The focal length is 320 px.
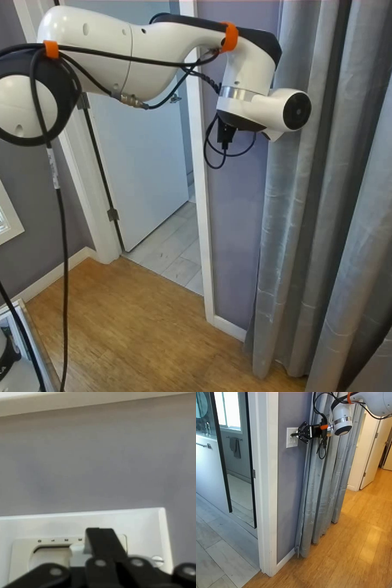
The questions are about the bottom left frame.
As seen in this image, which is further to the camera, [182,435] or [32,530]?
[182,435]

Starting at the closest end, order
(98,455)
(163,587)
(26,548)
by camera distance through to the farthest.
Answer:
1. (163,587)
2. (26,548)
3. (98,455)

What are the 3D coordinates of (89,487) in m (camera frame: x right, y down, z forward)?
(-0.006, -0.002, 0.210)

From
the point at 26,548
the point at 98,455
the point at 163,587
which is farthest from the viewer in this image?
the point at 98,455

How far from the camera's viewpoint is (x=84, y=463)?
0.22 m

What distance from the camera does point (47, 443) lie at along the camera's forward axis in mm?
229

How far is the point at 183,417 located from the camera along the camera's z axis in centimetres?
23.4

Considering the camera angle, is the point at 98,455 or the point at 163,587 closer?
the point at 163,587

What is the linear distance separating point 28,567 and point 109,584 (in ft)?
0.28

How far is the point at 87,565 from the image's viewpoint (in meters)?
0.12

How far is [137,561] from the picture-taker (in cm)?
13.0

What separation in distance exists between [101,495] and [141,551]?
0.04 meters

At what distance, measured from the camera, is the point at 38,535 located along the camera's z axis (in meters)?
0.19

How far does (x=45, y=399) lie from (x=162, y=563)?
0.14 meters

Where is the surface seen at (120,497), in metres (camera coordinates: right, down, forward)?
(0.013, 0.005, 0.205)

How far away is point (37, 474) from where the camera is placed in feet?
0.71

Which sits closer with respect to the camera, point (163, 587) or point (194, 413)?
point (163, 587)

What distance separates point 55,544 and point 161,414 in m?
0.12

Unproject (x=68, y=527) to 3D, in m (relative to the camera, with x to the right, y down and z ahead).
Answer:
(-0.018, 0.023, 0.192)

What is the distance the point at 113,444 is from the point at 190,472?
5.2 centimetres

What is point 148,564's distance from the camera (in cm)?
13.0

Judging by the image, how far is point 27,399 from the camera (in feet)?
0.77

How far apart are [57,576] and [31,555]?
0.07m
